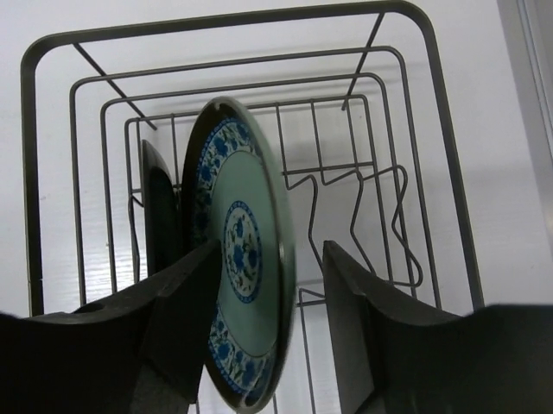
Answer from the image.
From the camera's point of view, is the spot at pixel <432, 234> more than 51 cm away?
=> No.
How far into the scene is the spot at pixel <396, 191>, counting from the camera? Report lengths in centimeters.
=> 30.6 cm.
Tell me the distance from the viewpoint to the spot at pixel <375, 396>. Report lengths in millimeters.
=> 68 mm.
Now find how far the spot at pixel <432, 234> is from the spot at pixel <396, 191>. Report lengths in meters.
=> 0.050 m.
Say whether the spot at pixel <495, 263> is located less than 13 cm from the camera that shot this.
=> No.
